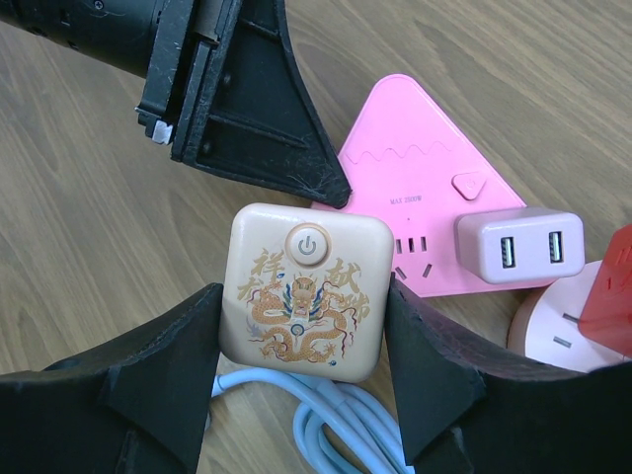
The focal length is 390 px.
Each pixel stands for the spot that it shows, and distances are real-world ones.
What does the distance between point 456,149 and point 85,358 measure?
0.176m

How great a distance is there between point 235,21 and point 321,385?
170 mm

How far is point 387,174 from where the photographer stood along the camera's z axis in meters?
0.199

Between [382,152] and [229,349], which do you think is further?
[382,152]

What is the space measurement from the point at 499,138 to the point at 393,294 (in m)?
0.174

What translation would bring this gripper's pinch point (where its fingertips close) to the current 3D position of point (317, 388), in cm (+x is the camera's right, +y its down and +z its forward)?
(0.5, 5.8, 5.2)

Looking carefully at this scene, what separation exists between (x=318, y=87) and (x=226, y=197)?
106 millimetres

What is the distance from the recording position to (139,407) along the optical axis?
7.8 centimetres

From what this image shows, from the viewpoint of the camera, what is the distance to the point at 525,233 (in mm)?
153

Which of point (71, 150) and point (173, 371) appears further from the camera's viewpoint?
point (71, 150)

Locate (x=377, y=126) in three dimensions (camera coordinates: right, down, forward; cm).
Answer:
(3.0, -5.7, 19.7)

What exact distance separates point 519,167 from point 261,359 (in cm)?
20.3

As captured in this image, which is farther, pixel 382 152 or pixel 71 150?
pixel 71 150

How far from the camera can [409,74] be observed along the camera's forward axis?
277mm

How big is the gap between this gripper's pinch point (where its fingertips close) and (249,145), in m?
0.072

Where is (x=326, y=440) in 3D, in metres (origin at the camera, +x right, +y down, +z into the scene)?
(0.005, 0.108, 0.208)

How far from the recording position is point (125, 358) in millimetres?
79

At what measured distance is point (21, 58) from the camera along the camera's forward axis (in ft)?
1.167

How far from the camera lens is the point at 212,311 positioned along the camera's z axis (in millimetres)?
130

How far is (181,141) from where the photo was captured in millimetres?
160

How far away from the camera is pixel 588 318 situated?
176mm

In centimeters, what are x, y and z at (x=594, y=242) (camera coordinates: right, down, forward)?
(15.9, 0.1, 22.2)

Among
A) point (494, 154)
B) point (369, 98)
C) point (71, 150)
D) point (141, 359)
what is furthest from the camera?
point (71, 150)

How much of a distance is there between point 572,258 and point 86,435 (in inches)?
6.52

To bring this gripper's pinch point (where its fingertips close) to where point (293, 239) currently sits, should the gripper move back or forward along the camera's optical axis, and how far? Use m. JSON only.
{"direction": "back", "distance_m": 0.021}

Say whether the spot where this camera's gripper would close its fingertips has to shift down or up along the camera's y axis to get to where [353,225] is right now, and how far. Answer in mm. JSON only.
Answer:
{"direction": "up", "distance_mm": 24}

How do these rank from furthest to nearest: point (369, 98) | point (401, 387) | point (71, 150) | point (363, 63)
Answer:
point (71, 150), point (363, 63), point (369, 98), point (401, 387)
